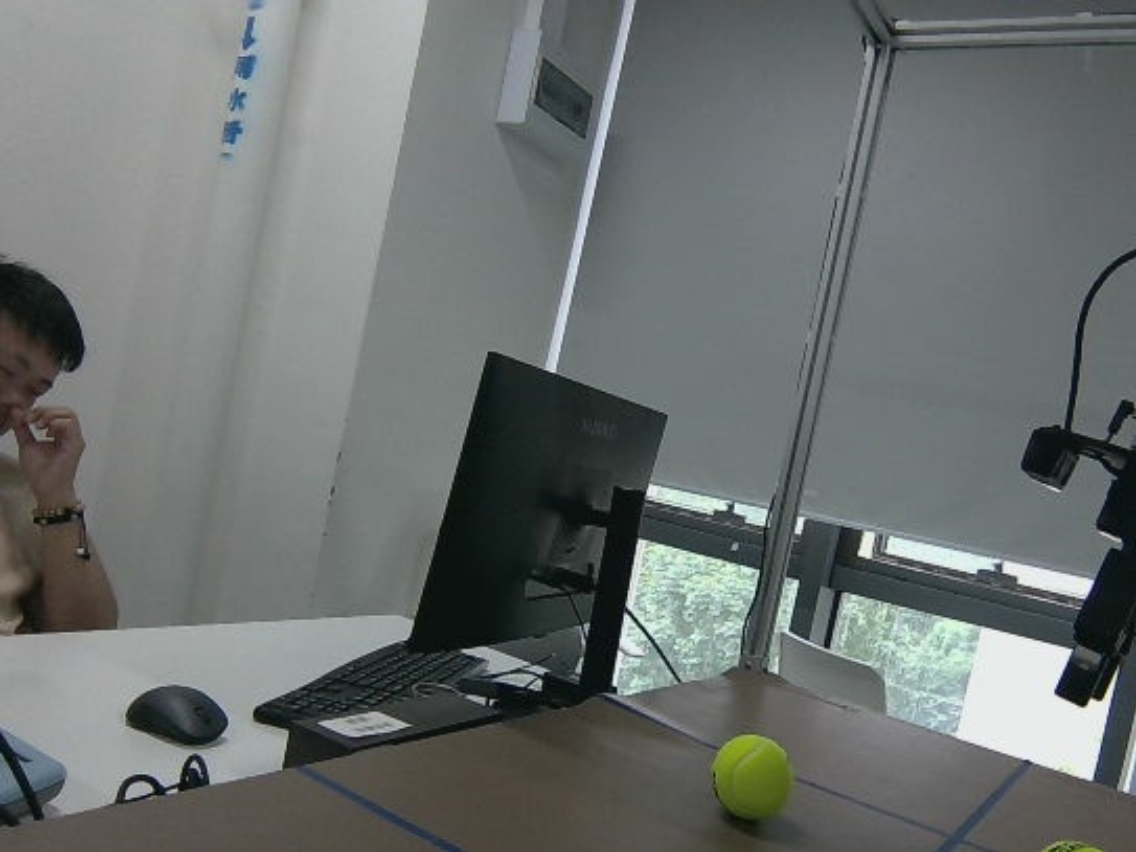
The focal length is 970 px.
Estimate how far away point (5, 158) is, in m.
1.968
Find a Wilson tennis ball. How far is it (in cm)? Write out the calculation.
Position in the image: (750, 769)
Opposite edges: (752, 735), (752, 819)
Span in the image = 819 − 735 = 84 px
Physical span ≈ 6.6 cm
Distance = focal length × physical span / span in the image = 970 × 6.6 / 84 = 76.2 cm
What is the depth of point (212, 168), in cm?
218.5
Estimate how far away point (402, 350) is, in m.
2.231
